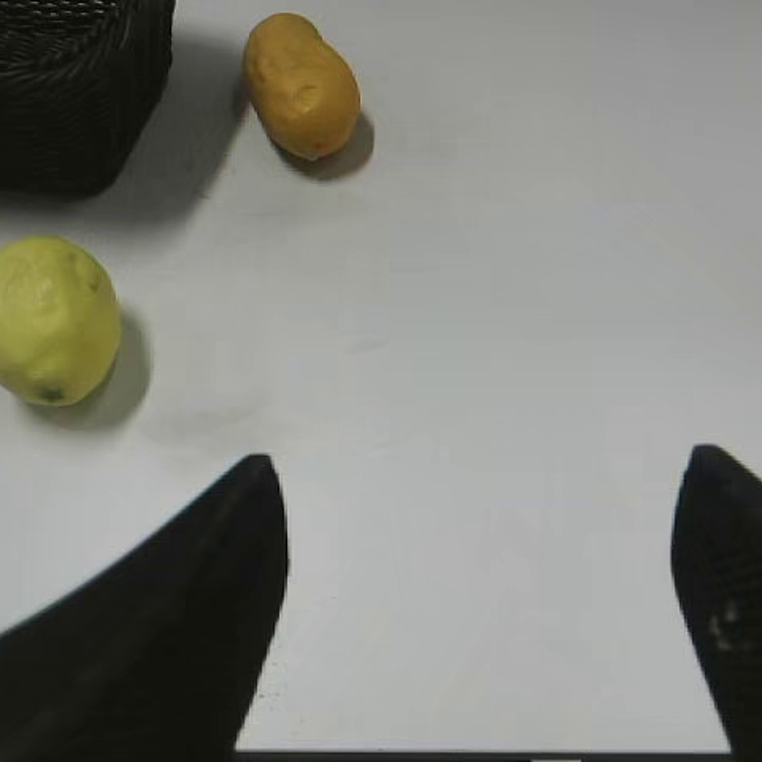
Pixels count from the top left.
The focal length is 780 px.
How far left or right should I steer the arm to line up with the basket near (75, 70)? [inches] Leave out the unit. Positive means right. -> -8.2
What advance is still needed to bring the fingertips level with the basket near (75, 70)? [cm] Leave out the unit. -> 34.4
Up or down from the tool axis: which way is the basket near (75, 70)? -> up
